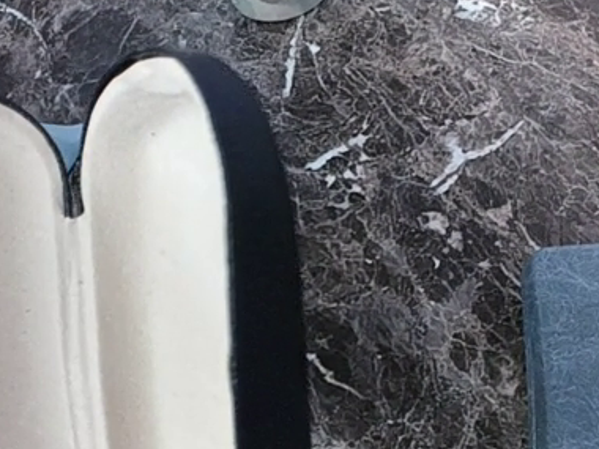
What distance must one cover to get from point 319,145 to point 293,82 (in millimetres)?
51

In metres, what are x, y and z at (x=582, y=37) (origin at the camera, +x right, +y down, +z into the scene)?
(0.185, -0.124, 0.307)

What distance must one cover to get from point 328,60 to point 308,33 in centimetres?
3.0

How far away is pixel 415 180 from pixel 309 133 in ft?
0.229

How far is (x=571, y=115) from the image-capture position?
28.9 centimetres

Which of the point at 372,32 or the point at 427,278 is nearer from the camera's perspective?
the point at 427,278

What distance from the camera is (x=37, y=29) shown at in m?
0.426

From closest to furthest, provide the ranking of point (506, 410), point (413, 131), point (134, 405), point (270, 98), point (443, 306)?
point (134, 405) < point (506, 410) < point (443, 306) < point (413, 131) < point (270, 98)

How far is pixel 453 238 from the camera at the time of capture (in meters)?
0.276

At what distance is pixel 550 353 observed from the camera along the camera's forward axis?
210 millimetres

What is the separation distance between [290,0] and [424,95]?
11.1cm

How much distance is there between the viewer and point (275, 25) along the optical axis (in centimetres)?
36.0

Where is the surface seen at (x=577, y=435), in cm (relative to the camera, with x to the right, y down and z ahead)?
(11.8, 8.7, 19.5)

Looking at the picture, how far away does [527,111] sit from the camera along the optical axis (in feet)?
0.969

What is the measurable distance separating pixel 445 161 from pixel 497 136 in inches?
1.38

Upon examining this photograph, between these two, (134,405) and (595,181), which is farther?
(595,181)

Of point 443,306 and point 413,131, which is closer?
point 443,306

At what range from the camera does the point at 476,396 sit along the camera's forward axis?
0.799 ft

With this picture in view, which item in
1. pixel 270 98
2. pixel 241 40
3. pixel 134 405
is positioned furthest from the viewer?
pixel 241 40

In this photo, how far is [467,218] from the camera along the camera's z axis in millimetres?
279

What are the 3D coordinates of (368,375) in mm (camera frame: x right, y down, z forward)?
(34, 74, 259)

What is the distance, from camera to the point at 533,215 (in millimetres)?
272

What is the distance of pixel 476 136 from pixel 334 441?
0.184 metres
